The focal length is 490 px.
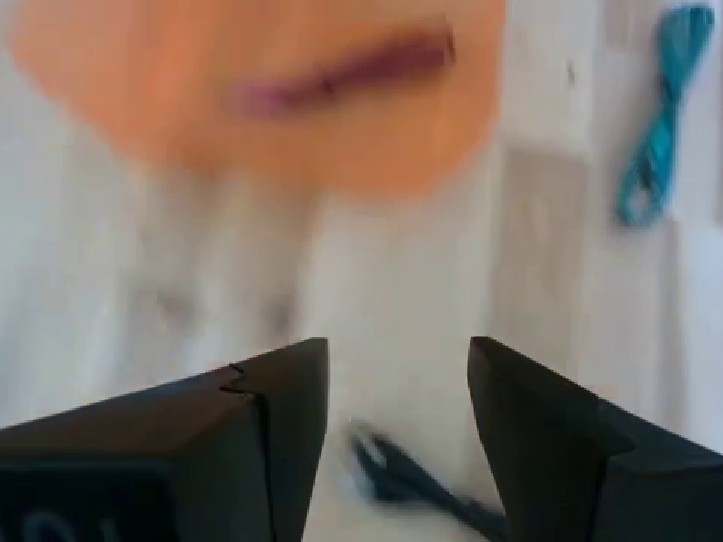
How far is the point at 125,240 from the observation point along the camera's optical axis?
9.11 inches

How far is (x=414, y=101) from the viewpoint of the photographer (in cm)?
26.5

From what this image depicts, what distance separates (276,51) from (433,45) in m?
0.087

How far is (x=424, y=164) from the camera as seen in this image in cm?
25.6

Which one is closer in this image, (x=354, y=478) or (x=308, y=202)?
(x=354, y=478)

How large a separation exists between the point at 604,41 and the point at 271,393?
30.8cm

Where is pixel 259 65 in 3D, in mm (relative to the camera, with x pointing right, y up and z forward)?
(-55, 110, 261)

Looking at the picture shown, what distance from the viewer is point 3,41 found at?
0.251m

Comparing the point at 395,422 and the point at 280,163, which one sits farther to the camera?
the point at 280,163

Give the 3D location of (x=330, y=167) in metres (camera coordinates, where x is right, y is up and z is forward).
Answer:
(-0.016, 0.053, 0.251)

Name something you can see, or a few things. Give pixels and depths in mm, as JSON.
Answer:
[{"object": "bin", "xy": [261, 76], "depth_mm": 260}]

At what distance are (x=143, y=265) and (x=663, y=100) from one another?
295 mm

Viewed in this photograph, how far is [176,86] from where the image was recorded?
25.4 centimetres

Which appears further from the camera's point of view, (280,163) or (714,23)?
(714,23)

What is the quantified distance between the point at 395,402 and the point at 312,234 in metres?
0.090

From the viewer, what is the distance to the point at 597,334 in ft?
0.799

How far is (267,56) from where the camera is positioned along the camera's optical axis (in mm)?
263

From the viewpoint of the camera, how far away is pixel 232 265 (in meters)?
0.234
